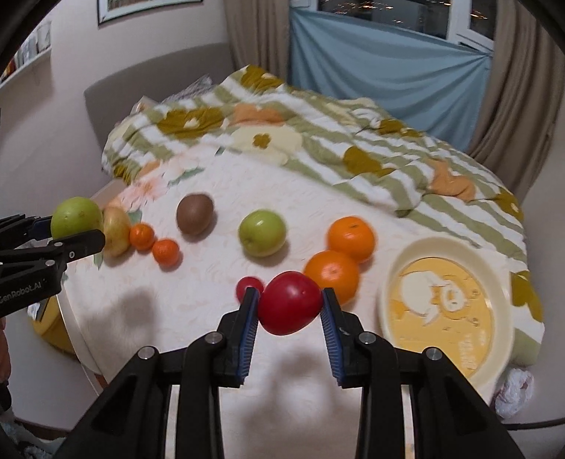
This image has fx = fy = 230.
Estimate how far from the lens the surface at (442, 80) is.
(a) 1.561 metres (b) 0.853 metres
b

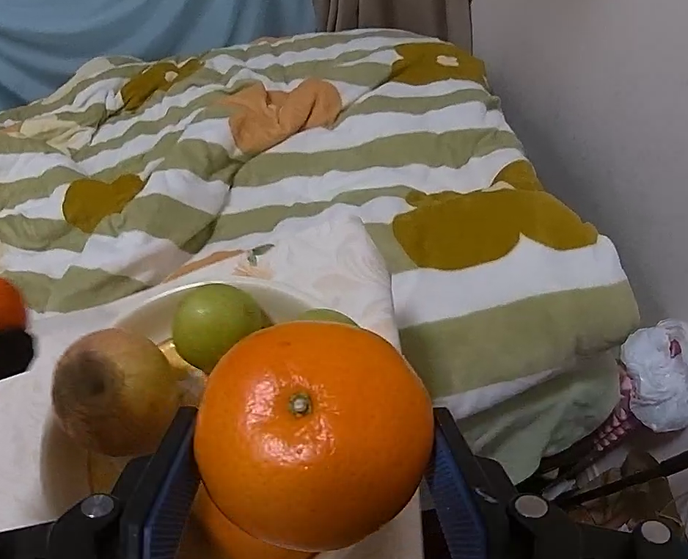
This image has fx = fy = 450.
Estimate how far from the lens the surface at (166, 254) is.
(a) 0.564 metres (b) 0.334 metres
a

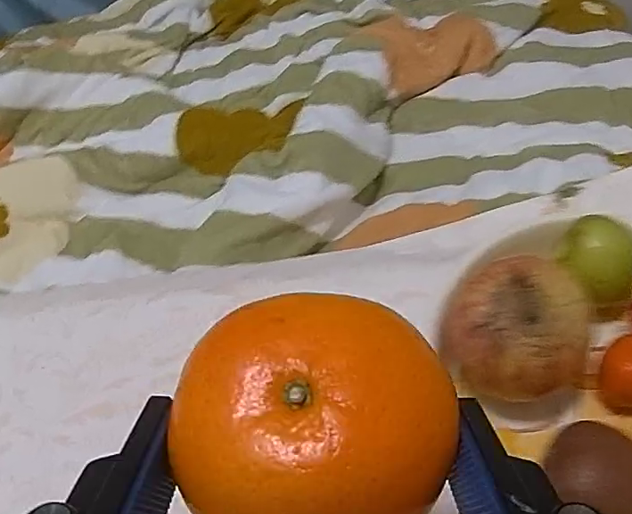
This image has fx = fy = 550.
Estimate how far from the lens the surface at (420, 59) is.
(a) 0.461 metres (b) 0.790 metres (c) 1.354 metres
b

